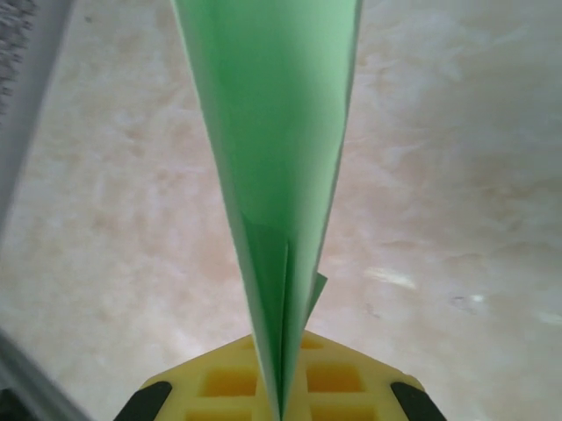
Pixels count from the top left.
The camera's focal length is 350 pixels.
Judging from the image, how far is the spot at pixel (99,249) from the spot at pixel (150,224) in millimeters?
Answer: Roughly 90 mm.
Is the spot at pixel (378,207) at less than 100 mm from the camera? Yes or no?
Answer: No.
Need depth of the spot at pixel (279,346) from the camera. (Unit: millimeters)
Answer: Roughly 71 mm.
